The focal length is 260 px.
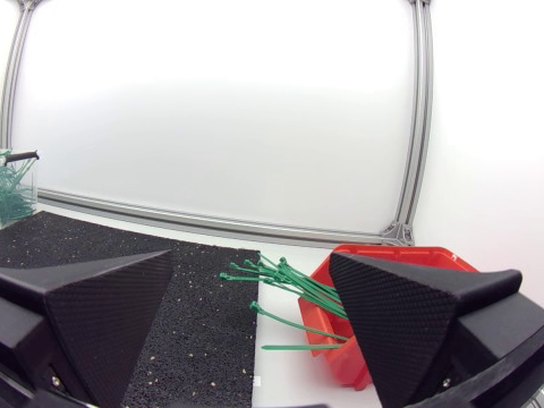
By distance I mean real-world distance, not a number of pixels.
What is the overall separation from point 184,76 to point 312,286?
1.802ft

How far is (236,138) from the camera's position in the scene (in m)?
0.598

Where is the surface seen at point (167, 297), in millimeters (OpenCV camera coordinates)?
(-148, 136, 332)

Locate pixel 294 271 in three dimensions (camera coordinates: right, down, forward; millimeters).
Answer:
(29, 88, 328)

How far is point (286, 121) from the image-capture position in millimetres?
591

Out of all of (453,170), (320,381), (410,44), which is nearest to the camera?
(320,381)

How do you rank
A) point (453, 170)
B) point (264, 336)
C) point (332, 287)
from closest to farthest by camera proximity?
point (264, 336)
point (332, 287)
point (453, 170)

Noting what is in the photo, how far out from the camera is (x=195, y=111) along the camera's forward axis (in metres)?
0.577

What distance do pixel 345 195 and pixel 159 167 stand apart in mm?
481

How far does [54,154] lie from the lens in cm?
58.5

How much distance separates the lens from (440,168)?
51.0cm

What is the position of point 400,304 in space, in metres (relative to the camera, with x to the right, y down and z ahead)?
(0.034, 0.027, 0.058)

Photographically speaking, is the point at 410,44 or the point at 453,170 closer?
the point at 453,170

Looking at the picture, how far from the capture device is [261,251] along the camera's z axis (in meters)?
0.569

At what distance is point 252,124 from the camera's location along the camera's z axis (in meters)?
0.590

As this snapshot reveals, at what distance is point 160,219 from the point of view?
60.3 cm

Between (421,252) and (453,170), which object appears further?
(453,170)

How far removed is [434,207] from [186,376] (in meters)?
0.587

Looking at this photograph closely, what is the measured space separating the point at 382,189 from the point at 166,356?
61.2 centimetres

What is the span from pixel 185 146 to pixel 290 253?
0.359 meters

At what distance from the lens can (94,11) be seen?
1.545ft

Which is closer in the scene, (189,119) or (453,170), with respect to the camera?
(453,170)

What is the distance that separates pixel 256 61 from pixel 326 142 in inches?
10.23
